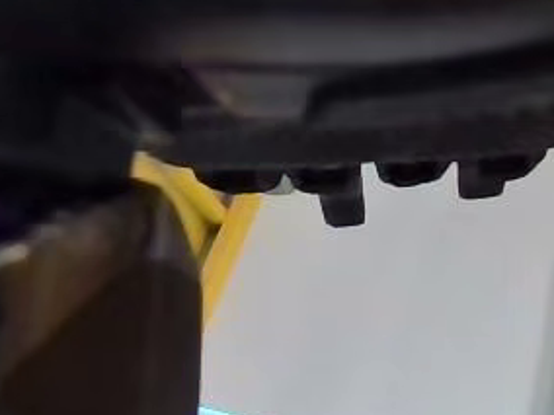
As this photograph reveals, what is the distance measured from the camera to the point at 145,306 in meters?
0.062

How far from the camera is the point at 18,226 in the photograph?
0.168ft

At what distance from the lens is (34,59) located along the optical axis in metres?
0.056

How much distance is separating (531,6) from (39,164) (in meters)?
0.045

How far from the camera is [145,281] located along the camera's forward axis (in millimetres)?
63

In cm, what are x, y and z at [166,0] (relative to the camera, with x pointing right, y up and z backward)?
(-0.9, 1.6, -5.1)

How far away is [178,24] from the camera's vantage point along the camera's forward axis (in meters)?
0.053

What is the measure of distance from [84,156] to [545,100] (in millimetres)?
48

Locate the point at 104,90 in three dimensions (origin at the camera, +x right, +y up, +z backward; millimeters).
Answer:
(-16, 11, -60)

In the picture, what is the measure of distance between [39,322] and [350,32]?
35mm

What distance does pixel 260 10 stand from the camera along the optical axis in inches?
2.05

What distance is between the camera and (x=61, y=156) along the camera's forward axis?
58mm

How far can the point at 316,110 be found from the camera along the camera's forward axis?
0.215 feet

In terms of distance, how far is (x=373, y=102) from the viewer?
2.53 inches

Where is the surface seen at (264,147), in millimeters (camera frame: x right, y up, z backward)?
(-1, 7, -76)

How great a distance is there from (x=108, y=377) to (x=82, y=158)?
0.021 metres
